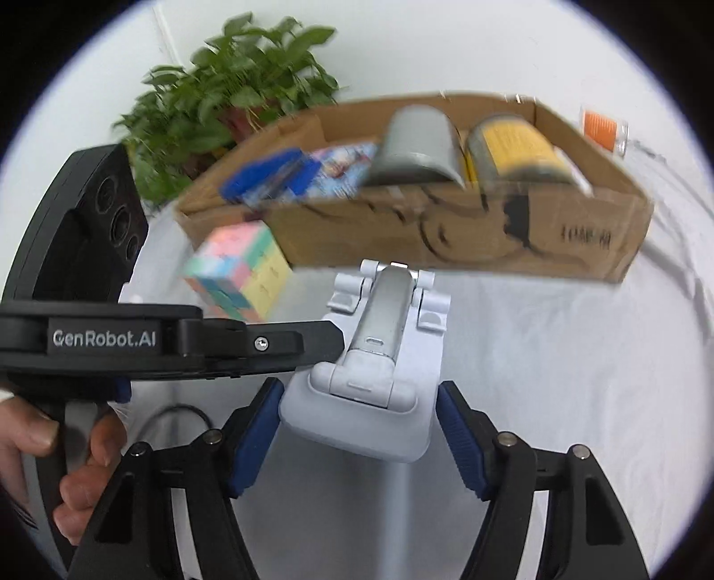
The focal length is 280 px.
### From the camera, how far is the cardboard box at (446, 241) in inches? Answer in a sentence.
It's about 7.1 inches away.

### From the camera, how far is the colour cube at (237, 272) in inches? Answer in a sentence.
It's about 6.7 inches away.

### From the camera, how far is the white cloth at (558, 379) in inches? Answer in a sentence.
It's about 5.3 inches away.

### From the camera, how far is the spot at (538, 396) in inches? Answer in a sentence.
It's about 5.2 inches away.

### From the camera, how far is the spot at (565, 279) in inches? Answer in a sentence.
It's about 6.9 inches away.

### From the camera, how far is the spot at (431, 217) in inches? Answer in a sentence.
It's about 6.6 inches away.

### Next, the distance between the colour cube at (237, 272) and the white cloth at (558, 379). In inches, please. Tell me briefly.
About 8.7 inches.

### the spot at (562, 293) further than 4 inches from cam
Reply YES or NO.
YES.

